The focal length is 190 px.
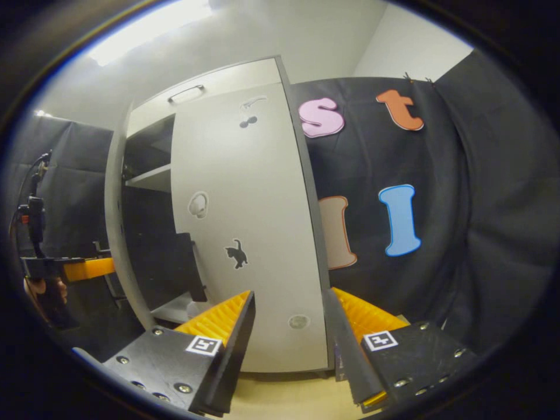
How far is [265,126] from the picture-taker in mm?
347

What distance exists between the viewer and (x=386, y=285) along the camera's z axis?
61.8 centimetres

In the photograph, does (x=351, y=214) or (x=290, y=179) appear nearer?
(x=290, y=179)

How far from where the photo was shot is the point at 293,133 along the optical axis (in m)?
0.334

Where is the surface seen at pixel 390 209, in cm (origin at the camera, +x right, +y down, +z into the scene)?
(40.7, -0.3, 60.2)

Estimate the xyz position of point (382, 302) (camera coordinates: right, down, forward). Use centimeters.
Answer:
(44.4, 45.7, 63.1)

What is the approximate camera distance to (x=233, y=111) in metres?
0.365

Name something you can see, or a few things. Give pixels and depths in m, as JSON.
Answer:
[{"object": "shelf", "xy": [149, 178], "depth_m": 0.466}]

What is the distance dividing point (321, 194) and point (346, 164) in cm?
17.0

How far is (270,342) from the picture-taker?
1.064ft

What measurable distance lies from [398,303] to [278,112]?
917mm

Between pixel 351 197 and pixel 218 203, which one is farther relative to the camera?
pixel 351 197

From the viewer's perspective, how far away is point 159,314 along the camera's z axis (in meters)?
0.433

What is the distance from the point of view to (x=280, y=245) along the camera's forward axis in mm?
329

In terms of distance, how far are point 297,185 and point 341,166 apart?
1.447ft

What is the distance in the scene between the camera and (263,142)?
0.345 meters

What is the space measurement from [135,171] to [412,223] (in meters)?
1.028

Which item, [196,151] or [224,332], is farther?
[196,151]
